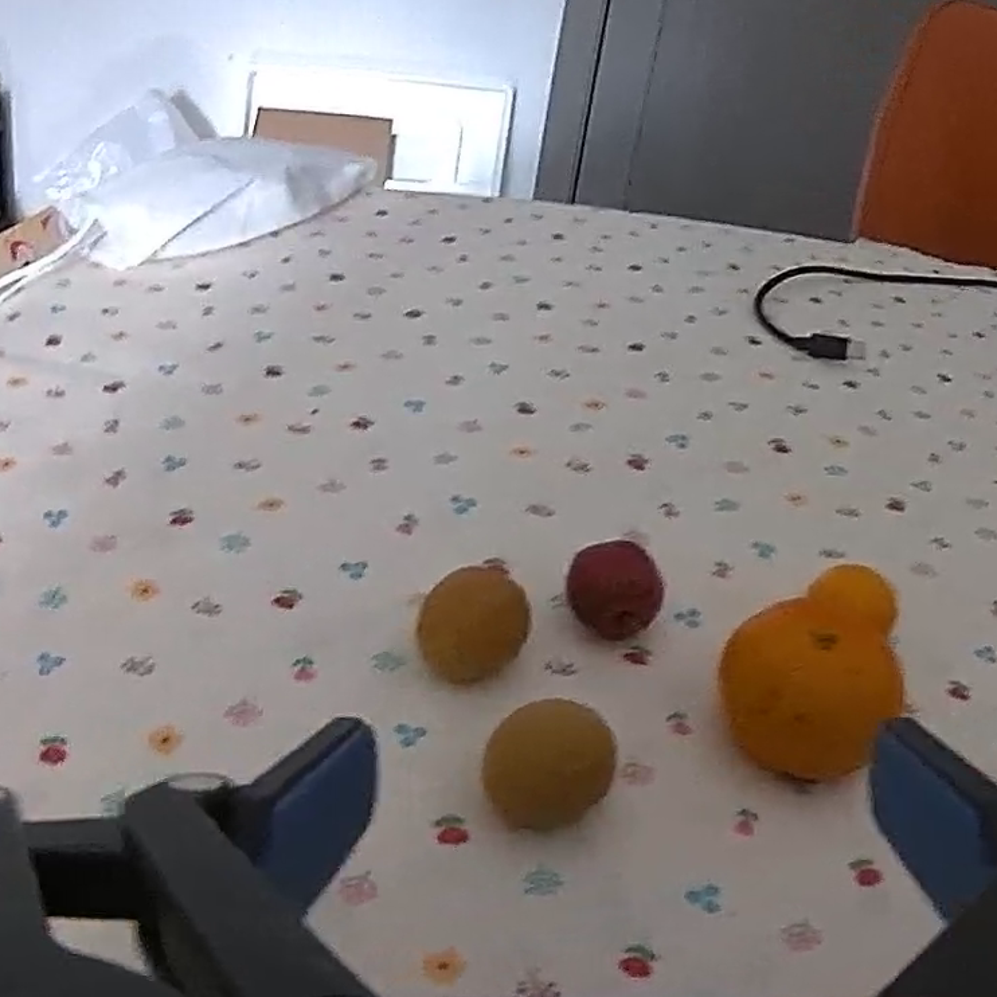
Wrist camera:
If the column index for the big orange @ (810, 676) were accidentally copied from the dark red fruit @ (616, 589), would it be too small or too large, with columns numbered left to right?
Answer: too small
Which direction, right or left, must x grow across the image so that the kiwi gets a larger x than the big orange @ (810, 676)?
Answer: left
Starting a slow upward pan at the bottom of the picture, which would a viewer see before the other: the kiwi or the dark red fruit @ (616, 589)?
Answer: the kiwi
